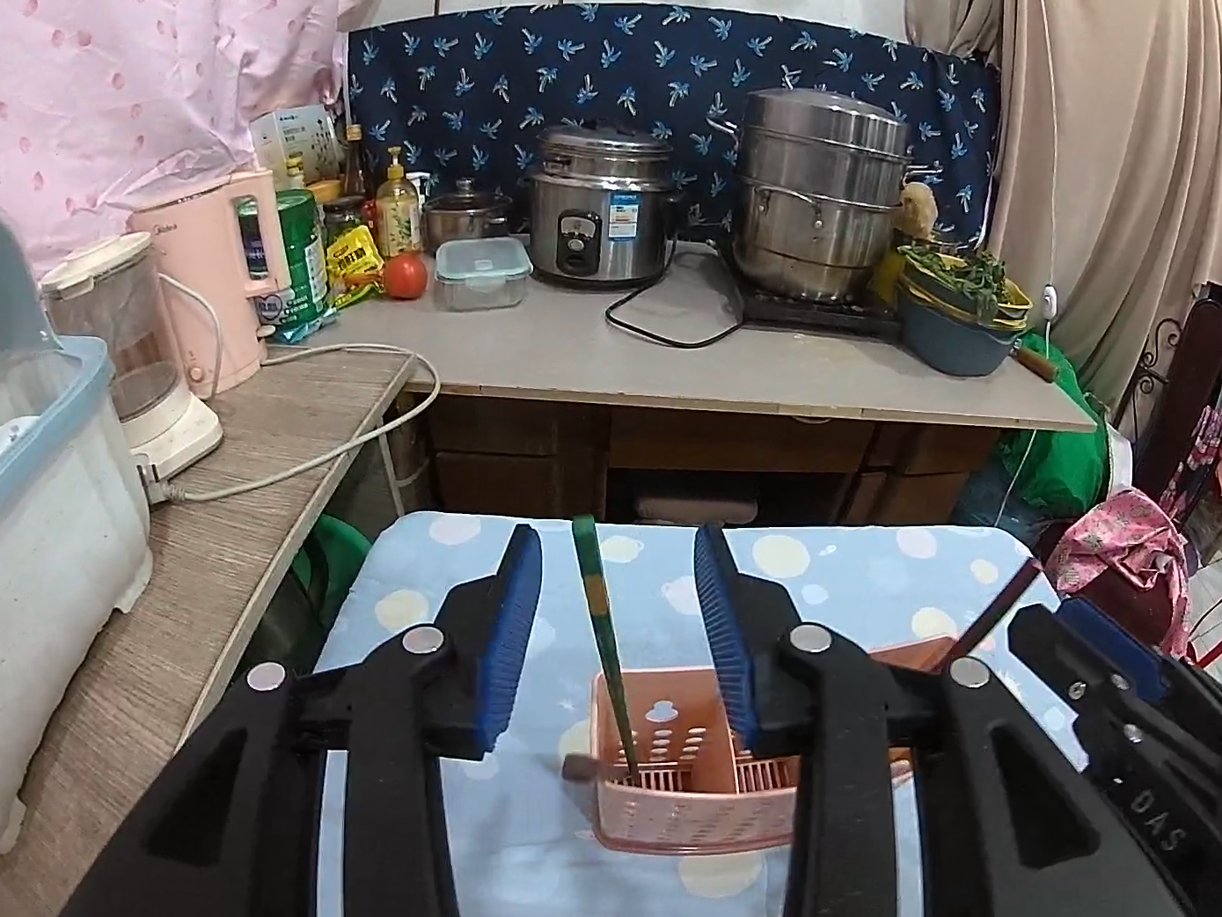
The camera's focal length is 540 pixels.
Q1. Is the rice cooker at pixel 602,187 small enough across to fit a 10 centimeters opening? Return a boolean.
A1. False

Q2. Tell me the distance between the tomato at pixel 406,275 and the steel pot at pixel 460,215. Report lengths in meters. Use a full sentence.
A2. The tomato at pixel 406,275 and the steel pot at pixel 460,215 are 0.210 meters apart.

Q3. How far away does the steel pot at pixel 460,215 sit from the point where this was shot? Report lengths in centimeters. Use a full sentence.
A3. Along the camera's viewing axis, the steel pot at pixel 460,215 is 96.7 centimeters out.

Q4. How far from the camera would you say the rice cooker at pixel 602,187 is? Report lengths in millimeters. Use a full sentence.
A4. The rice cooker at pixel 602,187 sits 808 millimeters from the camera.

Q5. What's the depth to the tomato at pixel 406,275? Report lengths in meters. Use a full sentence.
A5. Seen from the camera, the tomato at pixel 406,275 lies at a depth of 0.826 meters.

